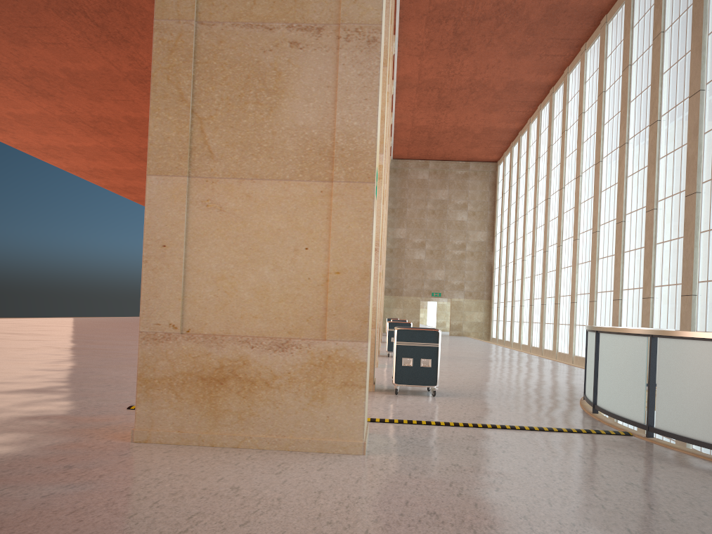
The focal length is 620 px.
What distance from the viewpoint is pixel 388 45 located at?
15071 millimetres

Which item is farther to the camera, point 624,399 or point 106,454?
point 624,399

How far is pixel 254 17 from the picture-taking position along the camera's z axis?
8.43 metres

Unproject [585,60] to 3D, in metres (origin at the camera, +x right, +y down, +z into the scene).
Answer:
(12.70, -11.36, 35.18)

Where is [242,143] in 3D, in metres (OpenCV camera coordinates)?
(-1.50, -1.62, 8.31)

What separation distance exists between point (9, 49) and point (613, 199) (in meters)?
36.8

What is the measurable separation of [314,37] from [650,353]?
708 cm

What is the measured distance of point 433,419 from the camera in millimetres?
10914

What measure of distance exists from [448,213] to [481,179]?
475 centimetres

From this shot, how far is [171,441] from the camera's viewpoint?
315 inches

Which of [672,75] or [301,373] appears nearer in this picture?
[301,373]

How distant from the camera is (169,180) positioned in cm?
829

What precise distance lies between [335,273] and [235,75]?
294 cm

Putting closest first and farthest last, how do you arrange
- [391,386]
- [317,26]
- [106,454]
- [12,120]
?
[106,454] < [317,26] < [391,386] < [12,120]

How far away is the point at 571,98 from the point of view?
124 feet

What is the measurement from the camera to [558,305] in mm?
37487

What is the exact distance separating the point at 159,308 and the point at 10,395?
215 inches

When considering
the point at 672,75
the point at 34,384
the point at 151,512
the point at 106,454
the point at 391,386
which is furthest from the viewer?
the point at 672,75

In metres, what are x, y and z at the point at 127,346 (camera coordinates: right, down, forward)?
(-9.69, 3.36, 26.22)

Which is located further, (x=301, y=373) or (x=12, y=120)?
(x=12, y=120)

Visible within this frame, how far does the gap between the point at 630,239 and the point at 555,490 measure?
75.8ft

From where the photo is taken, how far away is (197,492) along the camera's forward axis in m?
5.97

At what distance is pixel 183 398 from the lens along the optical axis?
8.06 m
